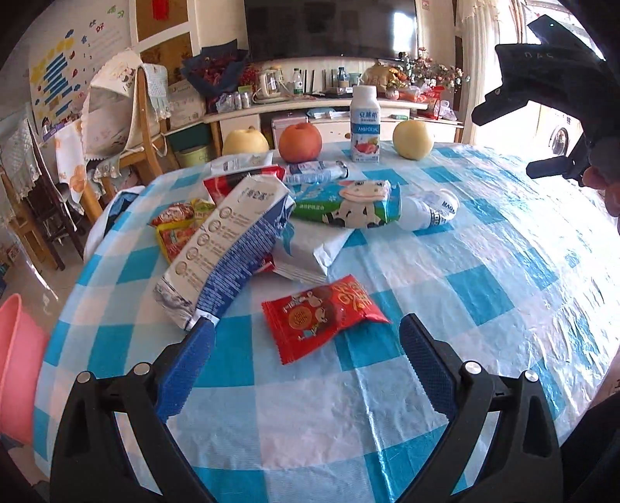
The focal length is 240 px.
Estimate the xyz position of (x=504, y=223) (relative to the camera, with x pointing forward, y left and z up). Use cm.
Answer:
(23.6, -26.8, 3.9)

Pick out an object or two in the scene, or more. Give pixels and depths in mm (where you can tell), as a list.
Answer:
- pink basin [15,364]
- blue-and-white checked tablecloth [465,286]: 175 mm
- green-and-white cow-print pouch [348,206]: 206 mm
- red snack packet [323,311]: 149 mm
- red apple [300,142]: 363 mm
- white-and-navy milk carton [227,249]: 151 mm

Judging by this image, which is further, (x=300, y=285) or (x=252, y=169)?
(x=252, y=169)

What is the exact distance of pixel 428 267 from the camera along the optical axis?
0.196 meters

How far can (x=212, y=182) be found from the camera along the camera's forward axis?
0.215 metres

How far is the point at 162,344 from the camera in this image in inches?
6.04

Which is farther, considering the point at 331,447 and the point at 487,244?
the point at 487,244

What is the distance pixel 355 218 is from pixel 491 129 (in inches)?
77.37

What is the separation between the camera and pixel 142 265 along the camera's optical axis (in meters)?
0.225

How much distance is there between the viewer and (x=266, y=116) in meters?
1.291

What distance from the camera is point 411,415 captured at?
4.24 inches

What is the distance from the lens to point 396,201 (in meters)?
0.202

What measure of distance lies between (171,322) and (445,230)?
28.9cm

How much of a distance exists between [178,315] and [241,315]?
0.167ft

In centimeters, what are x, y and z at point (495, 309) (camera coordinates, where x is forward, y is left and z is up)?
(15.2, -16.2, -4.9)

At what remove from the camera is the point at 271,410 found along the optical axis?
0.391ft

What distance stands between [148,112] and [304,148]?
3.934ft

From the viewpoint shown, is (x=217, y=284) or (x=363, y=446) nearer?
(x=363, y=446)
